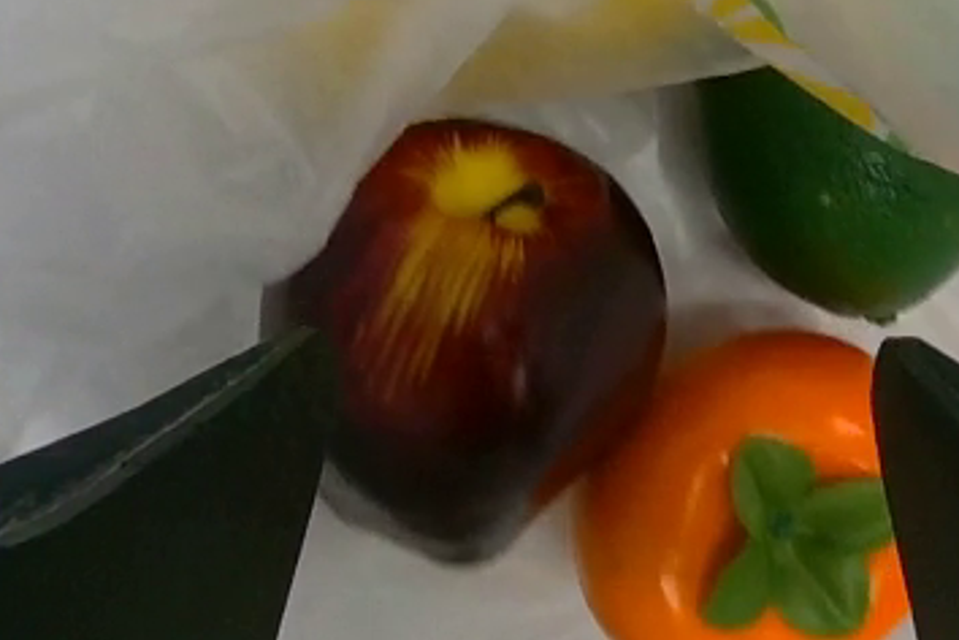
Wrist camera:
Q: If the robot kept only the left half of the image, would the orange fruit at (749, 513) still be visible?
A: No
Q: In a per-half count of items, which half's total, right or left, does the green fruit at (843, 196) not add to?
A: Left
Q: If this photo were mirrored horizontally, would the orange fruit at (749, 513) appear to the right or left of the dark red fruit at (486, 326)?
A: Left
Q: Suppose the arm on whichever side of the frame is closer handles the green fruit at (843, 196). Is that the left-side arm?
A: No
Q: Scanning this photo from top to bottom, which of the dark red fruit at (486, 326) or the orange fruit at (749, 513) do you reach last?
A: The orange fruit
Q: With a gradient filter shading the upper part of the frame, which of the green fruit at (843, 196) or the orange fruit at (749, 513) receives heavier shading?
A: The green fruit
